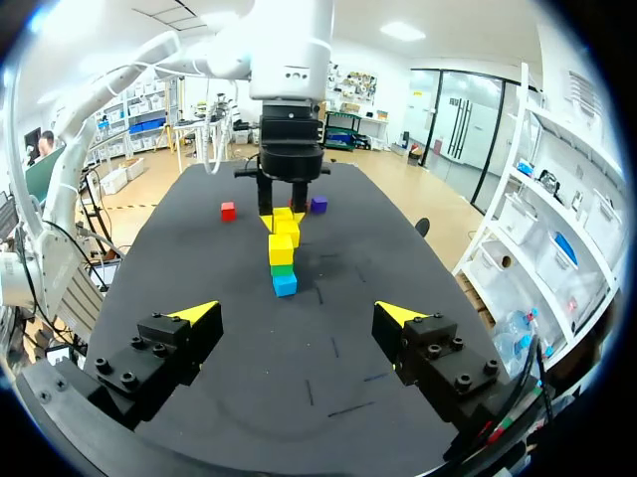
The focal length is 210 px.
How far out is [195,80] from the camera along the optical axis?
294.9 cm

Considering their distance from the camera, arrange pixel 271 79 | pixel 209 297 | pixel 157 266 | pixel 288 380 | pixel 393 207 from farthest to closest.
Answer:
pixel 393 207 → pixel 157 266 → pixel 209 297 → pixel 288 380 → pixel 271 79

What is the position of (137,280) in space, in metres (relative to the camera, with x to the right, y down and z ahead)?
(-0.296, 0.088, 0.279)

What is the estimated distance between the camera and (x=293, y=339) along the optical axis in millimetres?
253

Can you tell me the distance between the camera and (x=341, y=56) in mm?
3188

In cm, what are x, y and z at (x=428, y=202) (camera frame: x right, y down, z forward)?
(166.7, -38.9, 246.9)

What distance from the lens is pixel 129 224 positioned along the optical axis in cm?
154.0

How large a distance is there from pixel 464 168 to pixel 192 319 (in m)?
4.254

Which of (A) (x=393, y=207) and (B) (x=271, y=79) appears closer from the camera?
(B) (x=271, y=79)

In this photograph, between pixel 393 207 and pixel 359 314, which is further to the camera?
pixel 393 207

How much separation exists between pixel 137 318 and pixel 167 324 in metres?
0.279

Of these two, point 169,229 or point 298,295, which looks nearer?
point 298,295

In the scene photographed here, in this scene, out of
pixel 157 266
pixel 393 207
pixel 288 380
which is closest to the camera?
pixel 288 380

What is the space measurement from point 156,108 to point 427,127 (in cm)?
561.9

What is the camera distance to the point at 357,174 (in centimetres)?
75.7

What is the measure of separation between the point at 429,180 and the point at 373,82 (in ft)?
8.225

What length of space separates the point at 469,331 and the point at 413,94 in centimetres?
535.9

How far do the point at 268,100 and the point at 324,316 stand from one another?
29.5 cm

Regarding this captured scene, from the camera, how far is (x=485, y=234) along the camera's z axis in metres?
1.142

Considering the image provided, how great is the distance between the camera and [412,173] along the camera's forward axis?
336.3cm

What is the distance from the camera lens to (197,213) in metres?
0.462

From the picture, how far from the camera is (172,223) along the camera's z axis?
1.379 ft

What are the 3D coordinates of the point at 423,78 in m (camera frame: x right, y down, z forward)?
(2.686, -3.468, 3.229)
